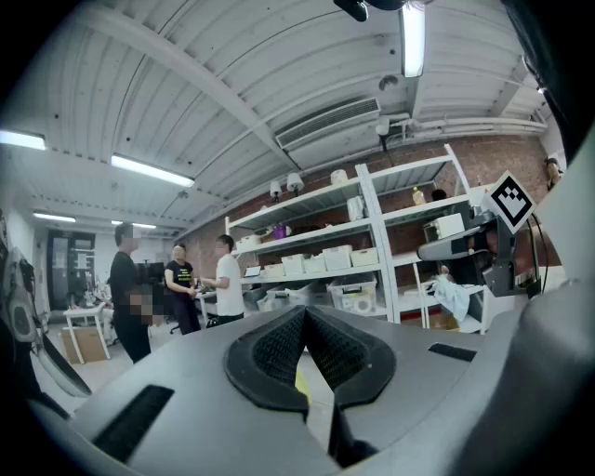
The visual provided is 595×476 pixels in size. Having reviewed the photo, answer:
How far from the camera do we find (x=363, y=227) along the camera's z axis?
1628 millimetres

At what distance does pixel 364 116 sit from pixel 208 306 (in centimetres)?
465.3

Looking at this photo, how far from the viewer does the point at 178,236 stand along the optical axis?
13.418 feet

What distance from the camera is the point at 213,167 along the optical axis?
6.691 ft

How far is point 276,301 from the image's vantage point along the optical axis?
4.853 ft

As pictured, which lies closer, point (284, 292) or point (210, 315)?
point (284, 292)

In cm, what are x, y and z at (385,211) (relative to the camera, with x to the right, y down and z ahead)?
(113.0, -35.4, 173.3)

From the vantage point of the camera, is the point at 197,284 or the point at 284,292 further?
the point at 197,284

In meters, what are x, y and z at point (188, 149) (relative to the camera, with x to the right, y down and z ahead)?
(-1.617, -1.257, 1.476)

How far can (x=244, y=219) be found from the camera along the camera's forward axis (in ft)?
6.19

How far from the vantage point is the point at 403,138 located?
144.5 centimetres

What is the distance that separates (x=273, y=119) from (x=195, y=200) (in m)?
2.70

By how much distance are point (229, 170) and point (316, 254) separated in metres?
2.12

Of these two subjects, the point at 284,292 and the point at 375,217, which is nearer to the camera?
the point at 375,217

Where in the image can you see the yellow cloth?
(300, 381)

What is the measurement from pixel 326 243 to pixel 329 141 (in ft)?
4.55

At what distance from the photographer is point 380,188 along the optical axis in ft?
5.10

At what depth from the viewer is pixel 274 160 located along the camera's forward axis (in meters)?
2.24
